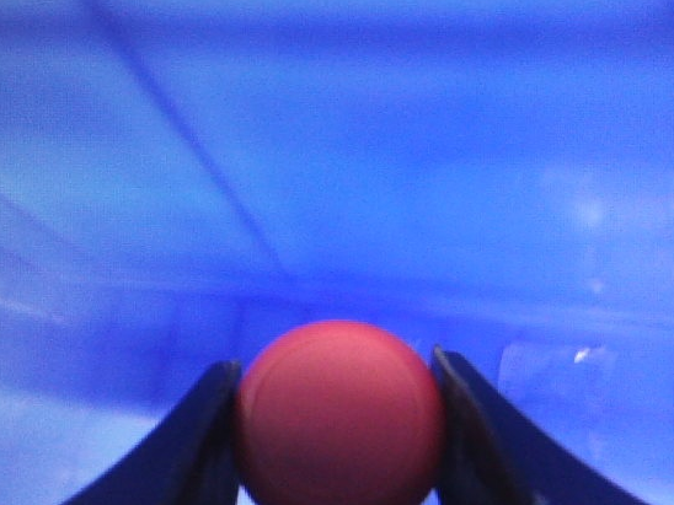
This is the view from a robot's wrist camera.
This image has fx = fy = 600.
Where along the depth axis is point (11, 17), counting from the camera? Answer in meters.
0.088
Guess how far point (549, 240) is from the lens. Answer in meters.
0.135
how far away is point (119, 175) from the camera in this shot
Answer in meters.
0.133
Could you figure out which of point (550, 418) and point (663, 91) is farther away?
point (550, 418)
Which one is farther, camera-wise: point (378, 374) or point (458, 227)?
point (458, 227)
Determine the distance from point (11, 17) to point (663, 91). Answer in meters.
0.094
